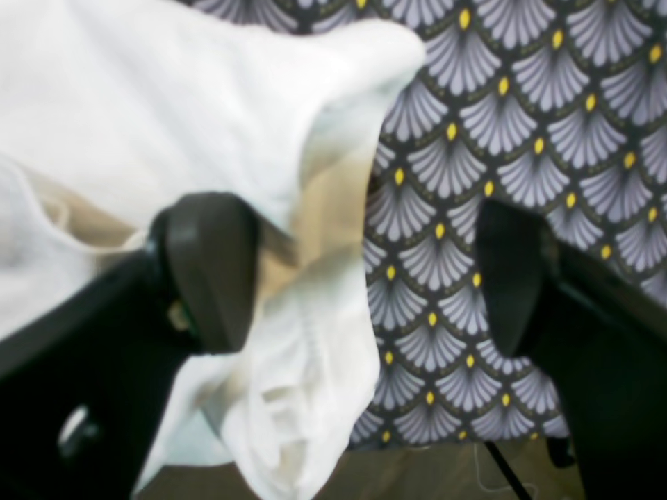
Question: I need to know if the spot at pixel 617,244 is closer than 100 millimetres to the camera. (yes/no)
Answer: No.

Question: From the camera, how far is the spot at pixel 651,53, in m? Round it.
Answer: Maybe 0.14 metres.

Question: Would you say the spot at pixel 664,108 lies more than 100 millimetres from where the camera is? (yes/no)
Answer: Yes.

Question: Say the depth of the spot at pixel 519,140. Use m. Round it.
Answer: I'd say 0.15 metres.

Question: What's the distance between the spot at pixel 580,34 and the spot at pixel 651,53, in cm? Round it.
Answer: The distance is about 3 centimetres.

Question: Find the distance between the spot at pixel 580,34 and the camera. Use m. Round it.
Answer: It's roughly 0.14 metres from the lens.

